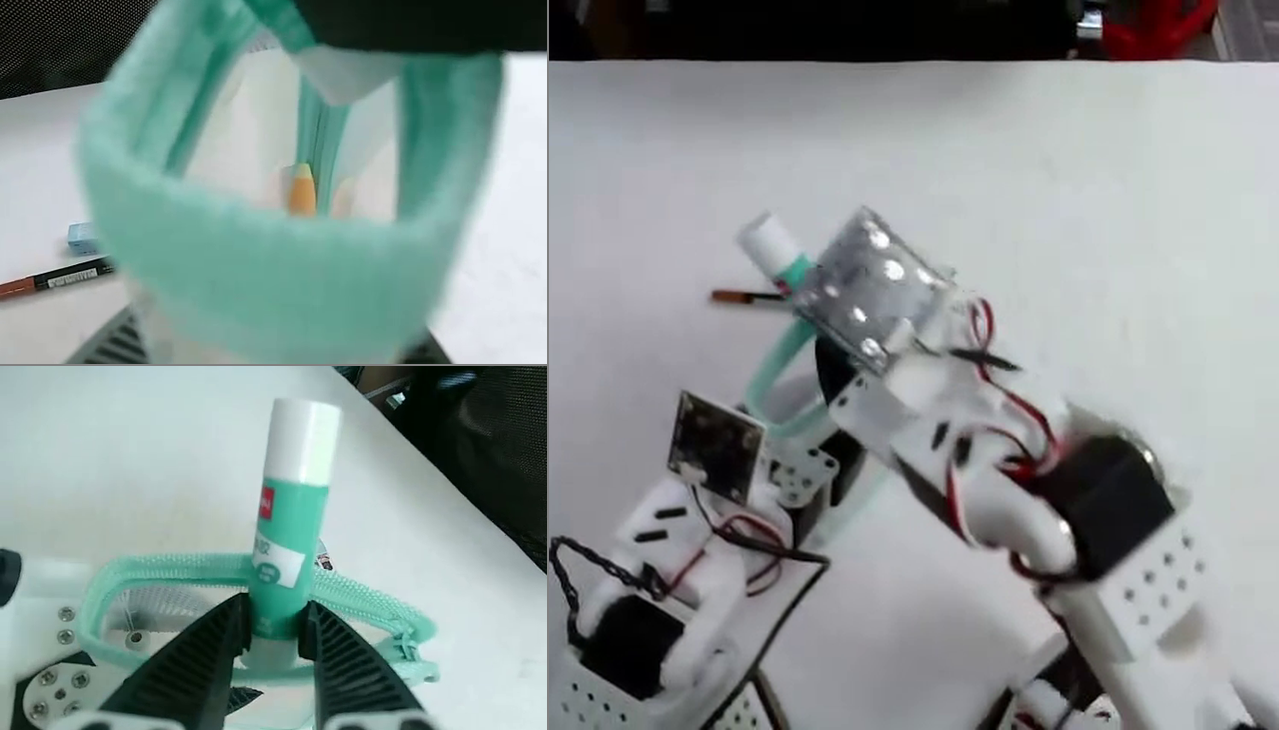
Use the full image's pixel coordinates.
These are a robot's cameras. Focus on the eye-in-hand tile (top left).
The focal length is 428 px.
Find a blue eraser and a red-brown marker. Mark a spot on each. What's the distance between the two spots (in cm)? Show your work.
Blue eraser: pixel (82, 236), depth ≈ 28.6 cm
Red-brown marker: pixel (55, 278), depth ≈ 26.8 cm
Gap in the image plane ≈ 2.6 cm
Depth gap = 28.6 - 26.8 = 1.8 cm
Straight-line distance = √(gap in the image plane² + depth gap²) = √(2.6² + 1.8²) = 3.2 cm
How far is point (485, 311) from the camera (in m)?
0.27
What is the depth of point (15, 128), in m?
0.39
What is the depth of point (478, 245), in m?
0.31
